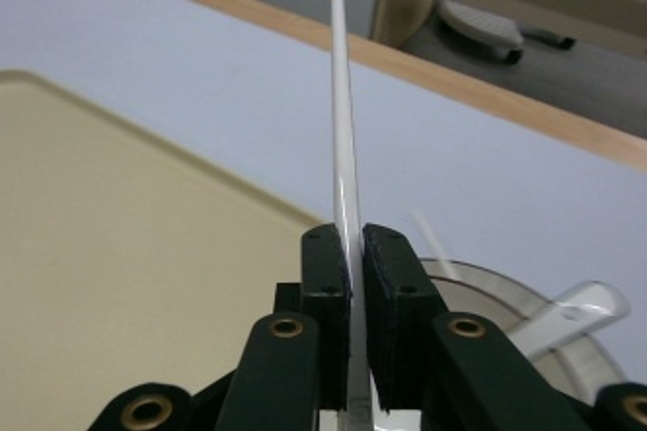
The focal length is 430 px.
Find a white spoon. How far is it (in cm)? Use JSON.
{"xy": [585, 305], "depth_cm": 17.3}
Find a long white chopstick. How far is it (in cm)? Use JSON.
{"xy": [343, 117], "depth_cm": 14.7}
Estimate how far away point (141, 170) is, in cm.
32.6
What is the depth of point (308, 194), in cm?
32.4
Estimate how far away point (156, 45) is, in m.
0.453
